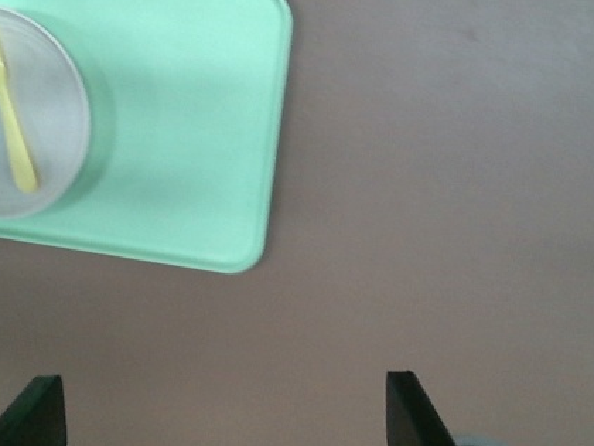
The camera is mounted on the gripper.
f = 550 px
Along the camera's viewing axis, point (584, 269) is 52.0 cm out.
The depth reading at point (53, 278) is 55.2 cm.
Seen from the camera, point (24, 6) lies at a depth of 47.0 cm.
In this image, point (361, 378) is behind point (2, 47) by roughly 8.9 cm.
